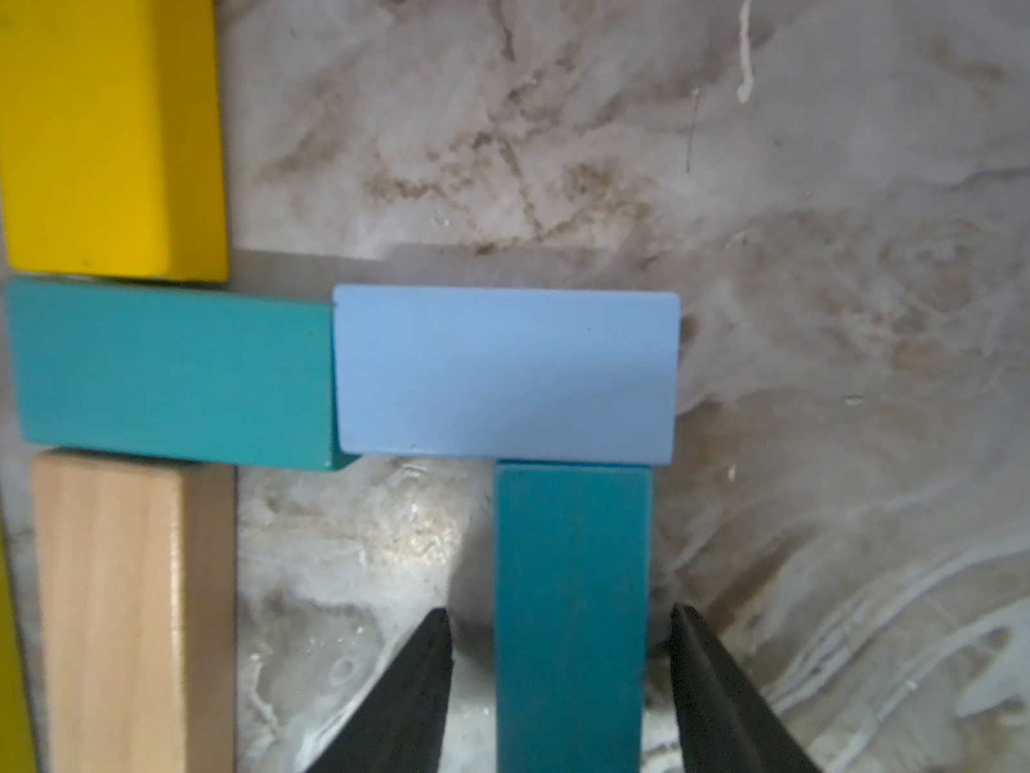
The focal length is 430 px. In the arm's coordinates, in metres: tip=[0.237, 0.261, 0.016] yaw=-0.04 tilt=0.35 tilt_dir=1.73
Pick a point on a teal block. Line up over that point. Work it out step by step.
Teal block: at (153, 372)
Going straight down, the gripper lands at: (565, 631)
Gap right in the image ≈ -0.073 m
Gap up in the image ≈ 0.053 m
Image right, in the arm's axes = (cos(yaw), sin(yaw)) = (cos(-0.04), sin(-0.04)) = (0.999, -0.040)
Image up, in the arm's axes = (-sin(yaw), cos(yaw)) = (0.040, 0.999)
Move = gap right * image right + gap up * image up = -0.073 * (0.999, -0.040) + 0.053 * (0.040, 0.999) = (-0.071, 0.056) m
New position = tip + move = (0.237, 0.261) + (-0.071, 0.056) = (0.166, 0.317) m
Length of the move = sqrt((-0.071)^2 + 0.056^2) = 0.090 m
Lined up before the move (within 0.02 m)? 0.090 >= 0.02, so no
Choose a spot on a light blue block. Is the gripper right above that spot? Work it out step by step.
Light blue block: at (470, 372)
Going straight down, the gripper lands at: (565, 631)
Gap right in the image ≈ -0.016 m
Gap up in the image ≈ 0.054 m
Image right, in the arm's axes = (cos(yaw), sin(yaw)) = (cos(-0.04), sin(-0.04)) = (0.999, -0.040)
Image up, in the arm's axes = (-sin(yaw), cos(yaw)) = (0.040, 0.999)
Move = gap right * image right + gap up * image up = -0.016 * (0.999, -0.040) + 0.054 * (0.040, 0.999) = (-0.014, 0.055) m
New position = tip + move = (0.237, 0.261) + (-0.014, 0.055) = (0.223, 0.316) m
Length of the move = sqrt((-0.014)^2 + 0.055^2) = 0.057 m
Lined up (within 0.02 m)? 0.057 >= 0.02, so no
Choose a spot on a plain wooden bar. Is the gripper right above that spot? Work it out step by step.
Plain wooden bar: at (136, 524)
Going straight down, the gripper lands at: (565, 631)
Gap right in the image ≈ -0.081 m
Gap up in the image ≈ 0.026 m
Image right, in the arm's axes = (cos(yaw), sin(yaw)) = (cos(-0.04), sin(-0.04)) = (0.999, -0.040)
Image up, in the arm's axes = (-sin(yaw), cos(yaw)) = (0.040, 0.999)
Move = gap right * image right + gap up * image up = -0.081 * (0.999, -0.040) + 0.026 * (0.040, 0.999) = (-0.080, 0.029) m
New position = tip + move = (0.237, 0.261) + (-0.080, 0.029) = (0.157, 0.290) m
Length of the move = sqrt((-0.080)^2 + 0.029^2) = 0.085 m
Lined up (within 0.02 m)? 0.085 >= 0.02, so no
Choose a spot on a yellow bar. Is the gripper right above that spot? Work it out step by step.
Yellow bar: at (102, 71)
Going straight down, the gripper lands at: (565, 631)
Gap right in the image ≈ -0.076 m
Gap up in the image ≈ 0.100 m
Image right, in the arm's axes = (cos(yaw), sin(yaw)) = (cos(-0.04), sin(-0.04)) = (0.999, -0.040)
Image up, in the arm's axes = (-sin(yaw), cos(yaw)) = (0.040, 0.999)
Move = gap right * image right + gap up * image up = -0.076 * (0.999, -0.040) + 0.100 * (0.040, 0.999) = (-0.072, 0.103) m
New position = tip + move = (0.237, 0.261) + (-0.072, 0.103) = (0.165, 0.364) m
Length of the move = sqrt((-0.072)^2 + 0.103^2) = 0.126 m
Lined up (within 0.02 m)? 0.126 >= 0.02, so no
